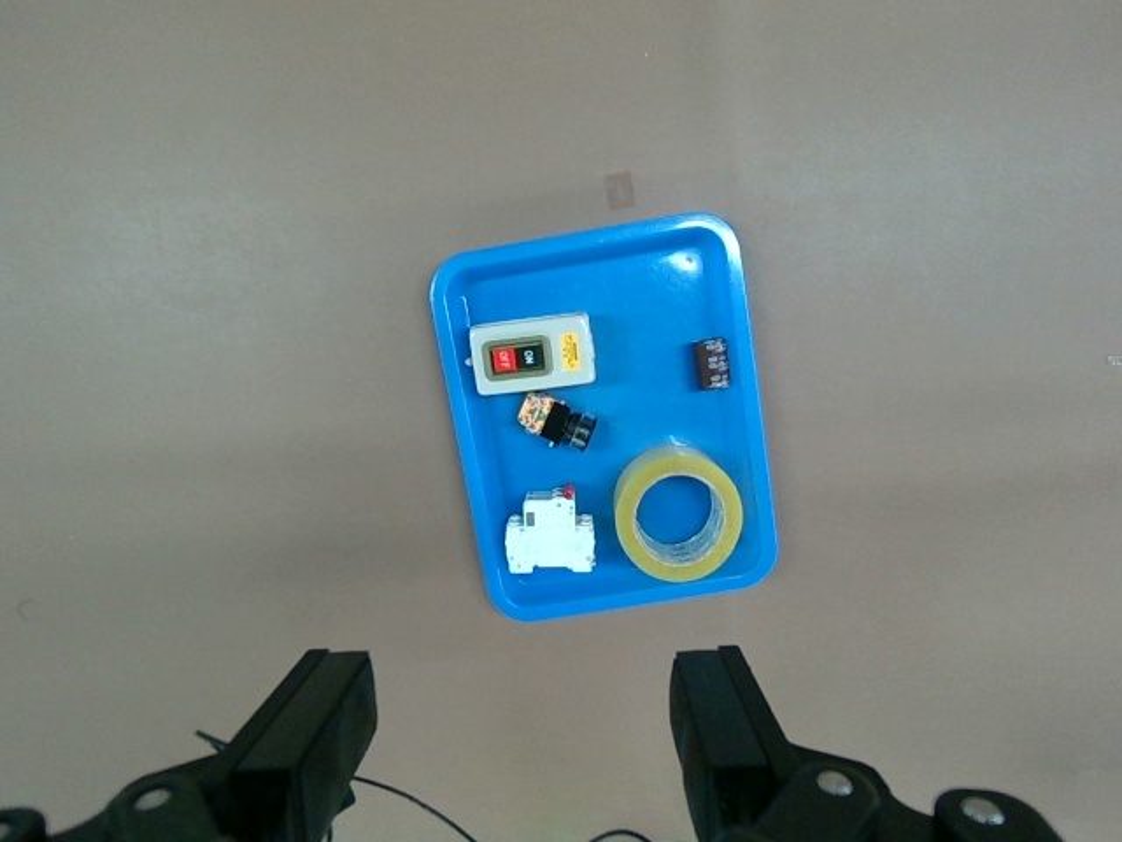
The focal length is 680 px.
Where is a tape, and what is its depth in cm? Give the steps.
Position in the image: (688, 560)
Opposite edges: (628, 466), (723, 561)
Span in the image = sqrt((723 - 628)^2 + (561 - 466)^2) = 134 px
True span ≈ 11.8 cm
Distance = focal length * true span / span in the image = 680 * 11.8 / 134 = 59.9 cm
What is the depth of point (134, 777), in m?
0.686
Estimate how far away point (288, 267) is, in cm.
59.5
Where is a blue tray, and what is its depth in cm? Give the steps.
Position in the image: (656, 285)
Opposite edges: (578, 234), (640, 604)
Span in the image = sqrt((640 - 578)^2 + (604 - 234)^2) = 375 px
True span ≈ 33.3 cm
Distance = focal length * true span / span in the image = 680 * 33.3 / 375 = 60.4 cm
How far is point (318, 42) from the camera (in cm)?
56.3
